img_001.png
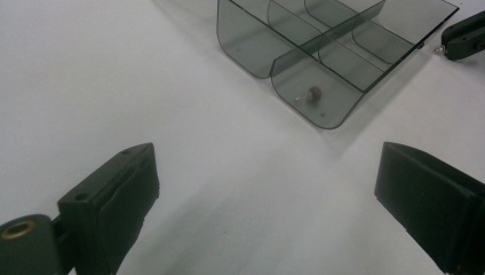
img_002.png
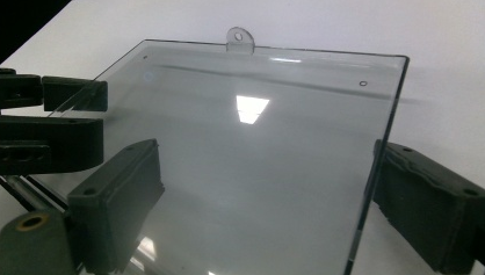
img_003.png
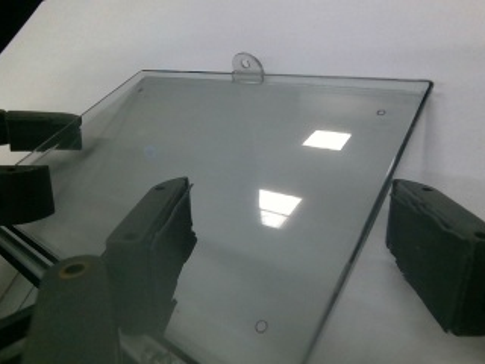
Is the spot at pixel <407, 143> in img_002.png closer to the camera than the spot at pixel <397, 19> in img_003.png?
Yep.

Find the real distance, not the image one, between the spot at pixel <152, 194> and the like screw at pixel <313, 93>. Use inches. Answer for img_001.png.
About 4.7 inches.

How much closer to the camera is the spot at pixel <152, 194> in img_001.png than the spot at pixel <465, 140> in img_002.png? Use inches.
0.8 inches.

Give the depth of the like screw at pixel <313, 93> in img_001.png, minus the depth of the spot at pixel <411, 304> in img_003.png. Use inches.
2.6 inches.

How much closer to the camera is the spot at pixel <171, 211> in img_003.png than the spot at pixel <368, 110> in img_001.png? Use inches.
4.4 inches.

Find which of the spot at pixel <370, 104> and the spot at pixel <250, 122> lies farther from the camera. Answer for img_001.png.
The spot at pixel <370, 104>.

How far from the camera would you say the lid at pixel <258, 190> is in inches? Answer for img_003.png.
About 5.6 inches.

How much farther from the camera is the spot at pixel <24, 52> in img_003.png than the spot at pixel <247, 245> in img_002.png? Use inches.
10.4 inches.

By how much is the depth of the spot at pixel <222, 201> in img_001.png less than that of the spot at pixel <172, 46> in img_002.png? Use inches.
3.6 inches.

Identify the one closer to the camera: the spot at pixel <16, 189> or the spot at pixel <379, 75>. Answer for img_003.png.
The spot at pixel <16, 189>.

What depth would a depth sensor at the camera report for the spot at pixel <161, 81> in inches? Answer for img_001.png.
About 7.0 inches.

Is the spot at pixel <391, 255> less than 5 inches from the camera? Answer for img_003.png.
Yep.

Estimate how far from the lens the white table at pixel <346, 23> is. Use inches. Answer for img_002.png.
About 6.7 inches.

